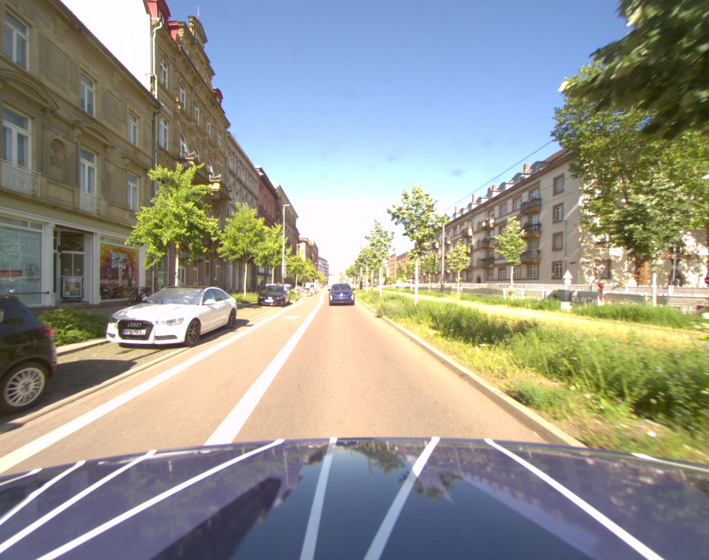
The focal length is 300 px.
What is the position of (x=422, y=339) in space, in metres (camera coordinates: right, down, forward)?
(1.81, 1.64, 8.37)

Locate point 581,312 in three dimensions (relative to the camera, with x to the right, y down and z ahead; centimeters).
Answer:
(1062, 158, 1505)

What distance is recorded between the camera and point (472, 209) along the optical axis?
192 ft

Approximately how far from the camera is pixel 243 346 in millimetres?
7874

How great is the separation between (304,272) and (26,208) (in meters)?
51.4

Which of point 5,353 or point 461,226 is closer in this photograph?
point 5,353

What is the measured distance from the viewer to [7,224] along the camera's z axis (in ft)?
32.3

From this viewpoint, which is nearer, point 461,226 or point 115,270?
point 115,270

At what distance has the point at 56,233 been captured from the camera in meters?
12.7

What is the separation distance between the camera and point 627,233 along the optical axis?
1383 cm

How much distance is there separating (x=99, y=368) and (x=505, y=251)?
24.4 m

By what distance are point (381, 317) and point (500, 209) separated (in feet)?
139

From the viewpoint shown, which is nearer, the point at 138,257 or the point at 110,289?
the point at 110,289

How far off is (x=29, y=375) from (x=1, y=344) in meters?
0.61

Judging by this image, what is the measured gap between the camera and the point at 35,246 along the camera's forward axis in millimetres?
10837

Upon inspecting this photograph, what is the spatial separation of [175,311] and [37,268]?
8667 mm

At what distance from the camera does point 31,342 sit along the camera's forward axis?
3544 mm

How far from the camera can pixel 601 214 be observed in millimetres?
28123

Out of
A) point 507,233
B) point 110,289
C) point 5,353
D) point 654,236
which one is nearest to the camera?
point 5,353

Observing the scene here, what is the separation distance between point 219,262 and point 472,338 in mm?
25908

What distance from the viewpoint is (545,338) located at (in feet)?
22.0

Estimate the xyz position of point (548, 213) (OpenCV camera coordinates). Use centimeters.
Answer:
(2232, -773, 3716)

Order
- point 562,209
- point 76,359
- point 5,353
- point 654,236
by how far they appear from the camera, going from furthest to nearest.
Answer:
point 562,209
point 654,236
point 76,359
point 5,353
